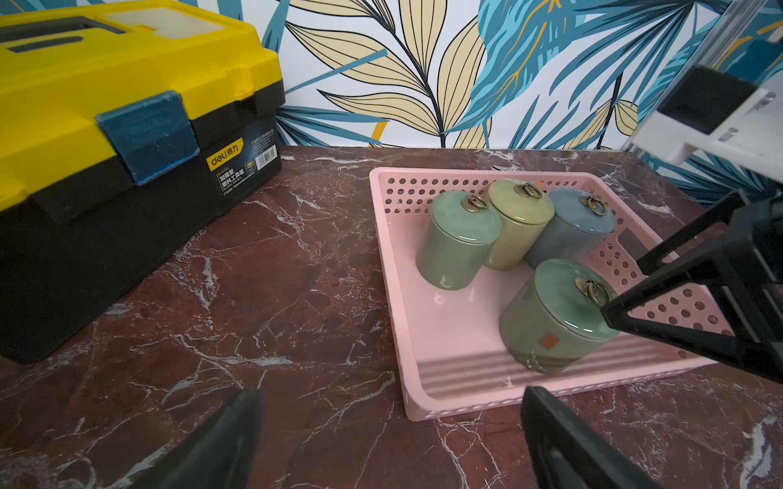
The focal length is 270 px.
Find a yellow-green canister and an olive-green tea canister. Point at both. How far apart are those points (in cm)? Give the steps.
Yellow-green canister: pixel (526, 208), depth ~ 31.4 cm
Olive-green tea canister: pixel (463, 225), depth ~ 28.3 cm
Difference across the image ~ 8.3 cm
Depth difference = 31.4 - 28.3 = 3.1 cm
Straight-line distance = sqrt(difference across the image**2 + depth difference**2) = sqrt(8.3**2 + 3.1**2) = 8.9 cm
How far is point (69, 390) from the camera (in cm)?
22.4
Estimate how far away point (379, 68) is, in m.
0.472
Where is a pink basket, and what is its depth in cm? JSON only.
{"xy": [461, 374], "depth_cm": 27.5}
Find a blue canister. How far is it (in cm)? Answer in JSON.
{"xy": [583, 223], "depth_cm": 31.8}
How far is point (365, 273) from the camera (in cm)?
33.9
